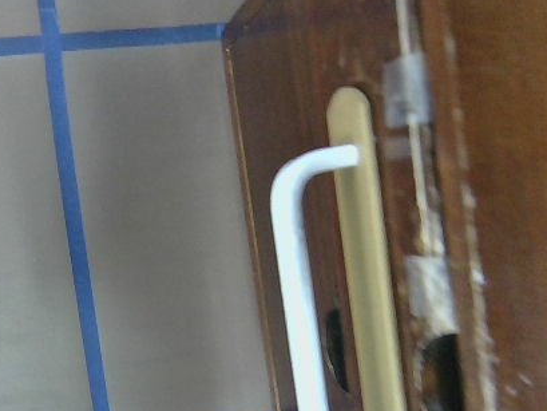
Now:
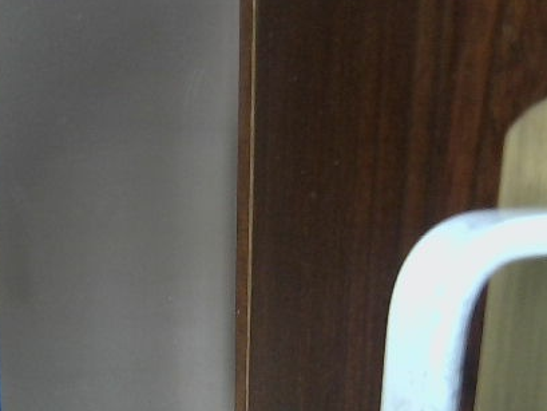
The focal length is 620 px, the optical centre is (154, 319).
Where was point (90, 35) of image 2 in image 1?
[133, 110]
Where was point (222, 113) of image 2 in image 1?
[225, 144]
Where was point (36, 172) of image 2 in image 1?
[109, 196]
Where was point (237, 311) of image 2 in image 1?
[255, 275]
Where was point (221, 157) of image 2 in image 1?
[228, 172]
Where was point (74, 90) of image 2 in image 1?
[127, 144]
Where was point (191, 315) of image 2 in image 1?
[223, 280]
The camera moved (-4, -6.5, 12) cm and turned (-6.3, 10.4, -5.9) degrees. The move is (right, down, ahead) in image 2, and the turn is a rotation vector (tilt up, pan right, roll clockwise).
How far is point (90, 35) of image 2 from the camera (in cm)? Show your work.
Match in image 1: (133, 110)
Lens distortion: small
Without the rotation = (133, 110) rotated by (6.3, -10.4, 5.9) degrees = (42, 18)
Disparity in x = 42 − 90 = -48 px
Pixels from centre = 42 − 154 = -112 px
Depth = (focal length × move right − pixels from centre × move ahead) / disparity = (620 × (-4) − (-112) × 12) / (-48) = (-2480 − (-1344)) / (-48) = -1136 / (-48) = 23.7 cm
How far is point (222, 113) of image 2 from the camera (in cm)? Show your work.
Match in image 1: (225, 144)
Lens distortion: small
Without the rotation = (225, 144) rotated by (6.3, -10.4, 5.9) degrees = (134, 72)
Disparity in x = 134 − 222 = -88 px
Pixels from centre = 134 − 154 = -20 px
Depth = (focal length × move right − pixels from centre × move ahead) / disparity = (620 × (-4) − (-20) × 12) / (-88) = (-2480 − (-240)) / (-88) = -2240 / (-88) = 25.5 cm
